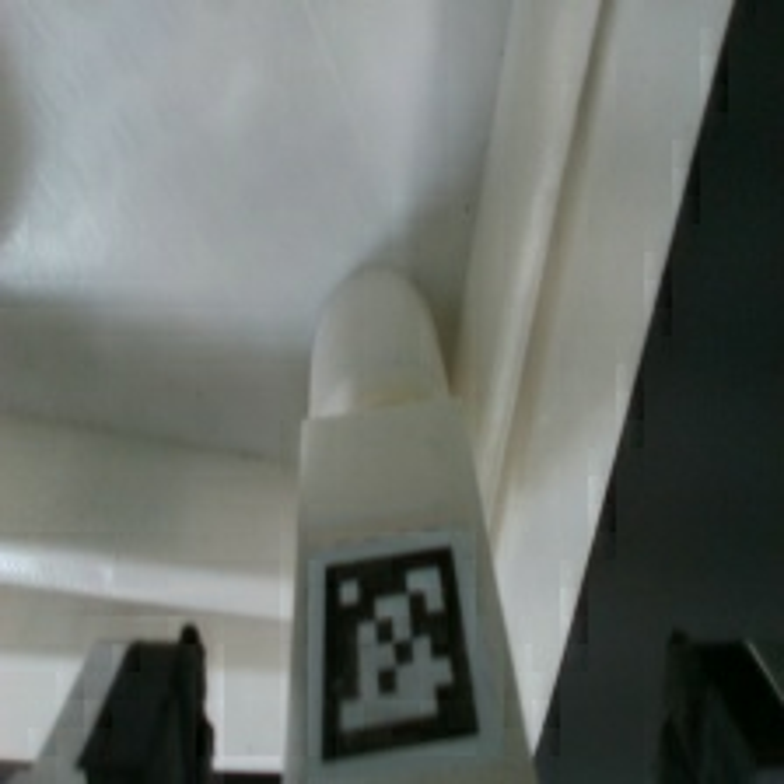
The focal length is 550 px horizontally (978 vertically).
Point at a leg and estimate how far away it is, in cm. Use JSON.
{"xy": [393, 526], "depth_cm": 9.3}
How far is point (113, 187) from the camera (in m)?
0.126
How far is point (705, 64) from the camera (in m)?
0.103
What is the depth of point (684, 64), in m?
0.103
